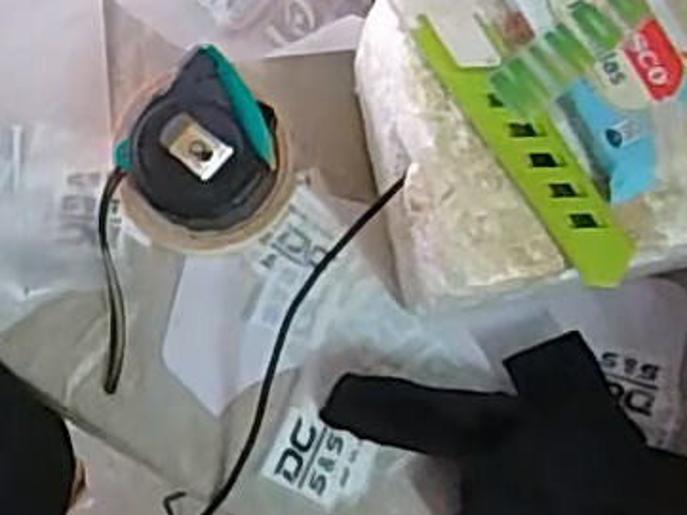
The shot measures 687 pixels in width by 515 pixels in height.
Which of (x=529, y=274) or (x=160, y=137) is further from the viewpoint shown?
(x=160, y=137)

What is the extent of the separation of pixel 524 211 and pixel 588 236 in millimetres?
27

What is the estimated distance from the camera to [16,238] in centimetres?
53.1

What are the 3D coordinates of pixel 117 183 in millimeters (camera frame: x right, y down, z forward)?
(-111, -36, 529)

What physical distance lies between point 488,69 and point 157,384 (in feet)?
0.733

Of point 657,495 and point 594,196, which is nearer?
point 594,196

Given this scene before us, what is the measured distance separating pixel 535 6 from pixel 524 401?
0.187m

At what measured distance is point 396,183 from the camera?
512 millimetres

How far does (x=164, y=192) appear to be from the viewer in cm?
50.0

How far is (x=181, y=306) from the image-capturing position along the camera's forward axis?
544 millimetres

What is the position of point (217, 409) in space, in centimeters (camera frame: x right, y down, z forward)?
(-6.2, 7.5, 53.9)

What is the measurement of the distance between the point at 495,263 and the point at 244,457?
167 millimetres

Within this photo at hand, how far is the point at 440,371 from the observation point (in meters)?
0.554

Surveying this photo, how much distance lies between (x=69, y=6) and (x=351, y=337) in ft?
0.751

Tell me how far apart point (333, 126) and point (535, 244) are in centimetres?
15.1

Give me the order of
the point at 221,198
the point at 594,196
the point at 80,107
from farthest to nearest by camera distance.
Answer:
the point at 80,107 → the point at 221,198 → the point at 594,196

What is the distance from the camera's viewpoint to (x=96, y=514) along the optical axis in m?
0.869

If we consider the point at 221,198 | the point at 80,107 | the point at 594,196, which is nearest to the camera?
the point at 594,196

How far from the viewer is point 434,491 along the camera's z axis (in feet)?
1.752

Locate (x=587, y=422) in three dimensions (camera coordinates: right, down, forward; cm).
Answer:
(11.2, 7.6, 52.1)

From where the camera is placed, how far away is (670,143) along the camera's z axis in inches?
18.03

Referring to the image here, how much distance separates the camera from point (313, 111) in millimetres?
566

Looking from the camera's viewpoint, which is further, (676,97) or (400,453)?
(400,453)
